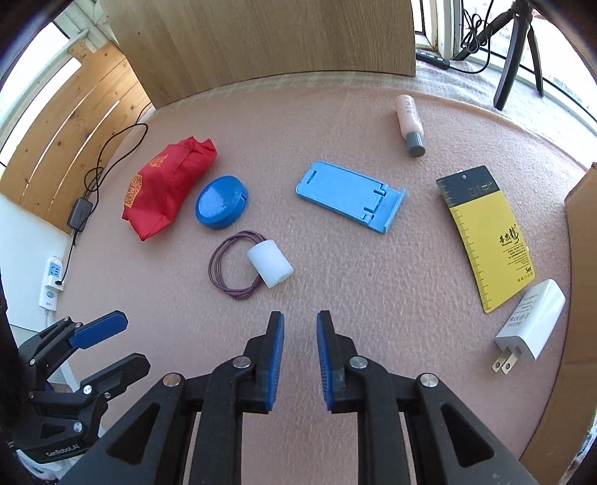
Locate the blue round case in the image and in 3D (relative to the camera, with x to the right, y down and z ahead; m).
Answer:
(220, 201), at (-0.067, -0.049, 0.183)

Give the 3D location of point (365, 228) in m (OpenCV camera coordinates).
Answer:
(0.045, -0.021, 0.153)

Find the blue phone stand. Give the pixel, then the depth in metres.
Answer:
[351, 196], 0.159 metres

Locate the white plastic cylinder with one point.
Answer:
(269, 263)

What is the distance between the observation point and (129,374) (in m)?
0.10

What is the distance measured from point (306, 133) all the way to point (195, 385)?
0.716 ft

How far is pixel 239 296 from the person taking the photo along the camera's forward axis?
6.43 inches

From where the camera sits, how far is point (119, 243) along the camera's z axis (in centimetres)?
24.4

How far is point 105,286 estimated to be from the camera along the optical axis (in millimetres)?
229

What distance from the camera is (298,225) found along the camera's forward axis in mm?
169

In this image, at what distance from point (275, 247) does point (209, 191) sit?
91 mm

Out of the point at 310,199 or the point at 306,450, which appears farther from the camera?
the point at 310,199

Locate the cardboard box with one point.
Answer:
[582,268]

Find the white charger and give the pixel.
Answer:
(532, 325)

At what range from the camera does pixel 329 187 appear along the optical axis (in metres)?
0.17

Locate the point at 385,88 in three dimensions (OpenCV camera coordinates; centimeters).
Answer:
(9.5, -19.0, 19.2)

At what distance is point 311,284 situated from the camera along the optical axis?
0.499ft

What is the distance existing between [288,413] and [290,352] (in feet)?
0.14

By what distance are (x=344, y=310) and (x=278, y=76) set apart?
0.34 meters

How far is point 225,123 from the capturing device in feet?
0.82

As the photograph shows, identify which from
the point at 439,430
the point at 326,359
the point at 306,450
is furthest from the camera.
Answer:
the point at 306,450

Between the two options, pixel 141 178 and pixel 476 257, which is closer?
pixel 476 257

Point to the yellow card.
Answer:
[489,238]
